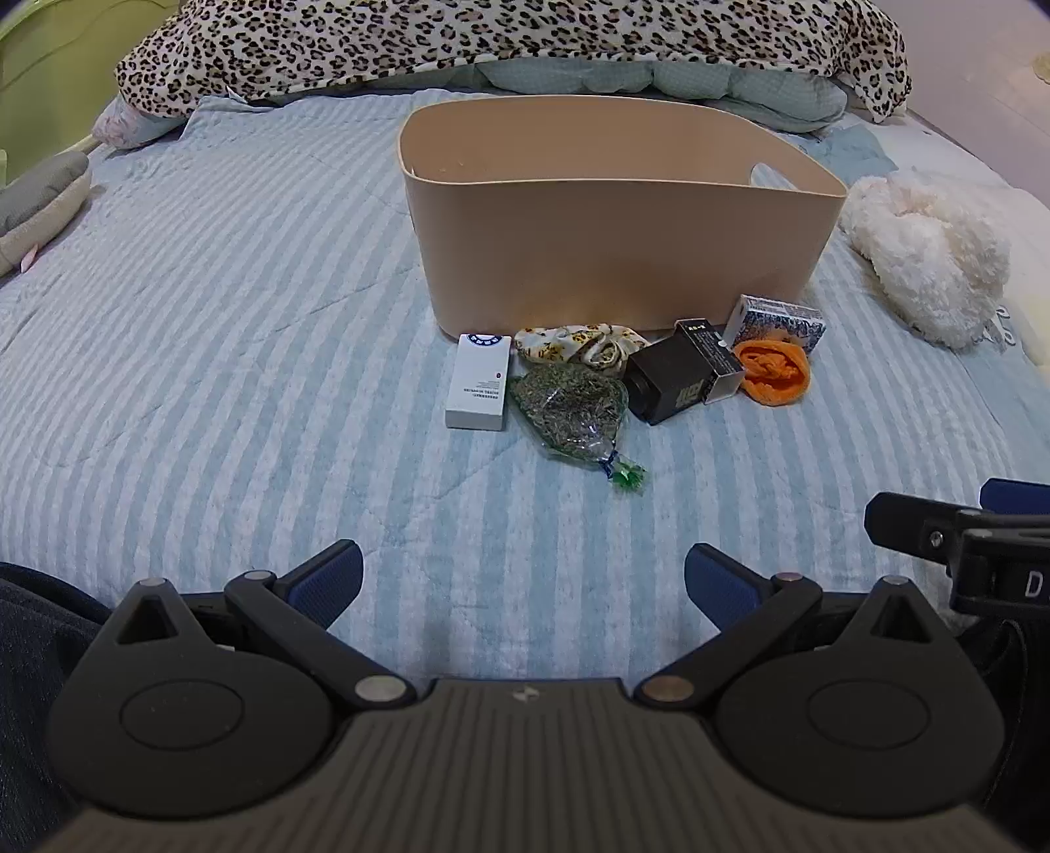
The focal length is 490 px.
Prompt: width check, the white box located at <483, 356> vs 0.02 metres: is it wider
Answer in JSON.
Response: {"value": true}

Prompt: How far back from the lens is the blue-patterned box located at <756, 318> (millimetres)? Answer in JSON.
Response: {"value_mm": 283}

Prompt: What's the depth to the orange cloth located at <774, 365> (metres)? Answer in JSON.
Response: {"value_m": 0.28}

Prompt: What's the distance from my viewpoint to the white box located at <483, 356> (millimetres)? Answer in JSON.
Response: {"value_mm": 282}

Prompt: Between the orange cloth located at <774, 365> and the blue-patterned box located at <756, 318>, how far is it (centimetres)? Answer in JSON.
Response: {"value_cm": 3}

